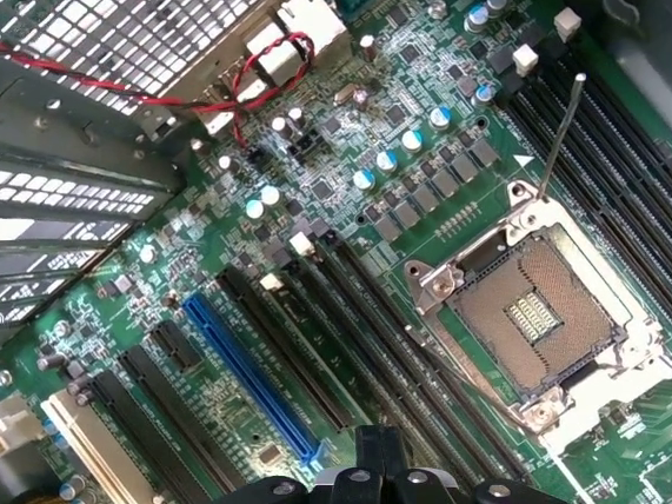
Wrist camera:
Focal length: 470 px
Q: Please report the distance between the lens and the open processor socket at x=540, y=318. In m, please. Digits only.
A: 0.201
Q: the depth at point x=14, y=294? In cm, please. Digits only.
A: 19.7
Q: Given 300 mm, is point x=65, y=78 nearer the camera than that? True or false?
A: true
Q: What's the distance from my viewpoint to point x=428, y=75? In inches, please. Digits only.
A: 8.0
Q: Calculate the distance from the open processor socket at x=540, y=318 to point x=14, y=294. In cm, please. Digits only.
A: 22.8
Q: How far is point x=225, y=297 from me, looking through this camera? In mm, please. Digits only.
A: 218
